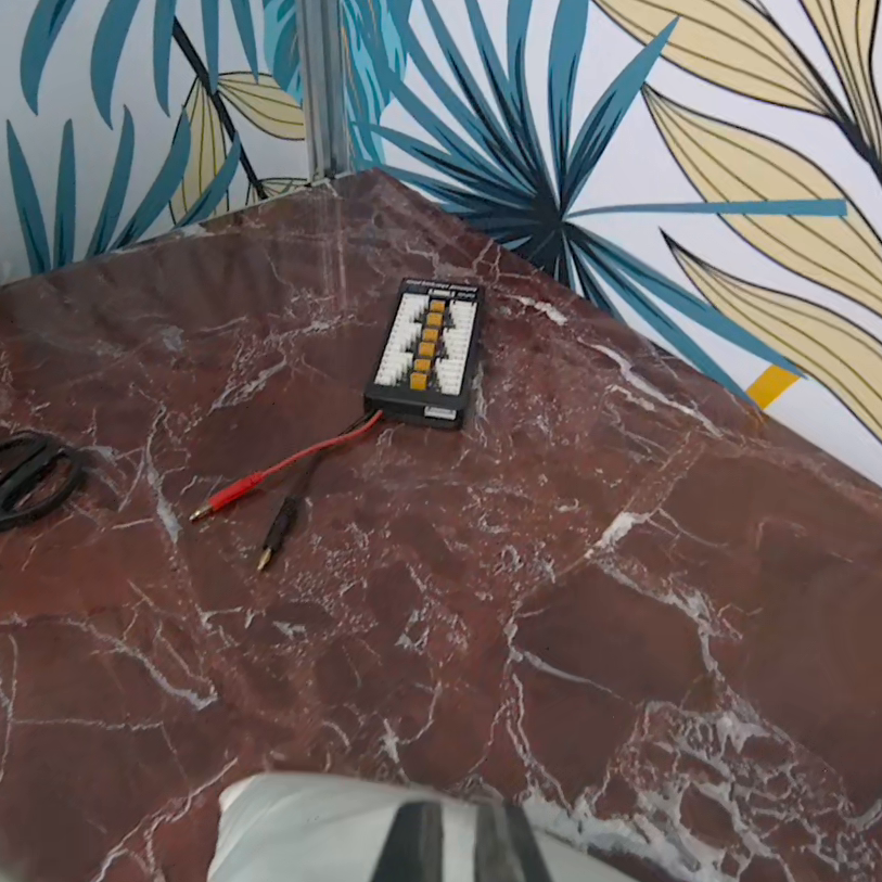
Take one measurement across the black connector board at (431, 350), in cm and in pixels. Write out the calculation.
Actual size ≈ 6.8 cm
Endpoints: (382, 343), (475, 358)
Size in pixels = √((475 − 382)² + (358 − 343)²) = 94 px
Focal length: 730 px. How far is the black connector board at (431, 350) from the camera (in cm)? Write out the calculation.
Distance = focal length × actual size / size in pixels = 730 × 6.8 / 94 = 52.8 cm
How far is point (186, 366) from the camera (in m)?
0.526
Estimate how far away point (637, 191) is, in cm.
54.0
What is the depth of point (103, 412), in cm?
48.7
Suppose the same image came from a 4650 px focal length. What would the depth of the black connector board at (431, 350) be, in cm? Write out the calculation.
Distance = focal length × actual size / size in pixels = 4650 × 6.8 / 94 = 336.4 cm
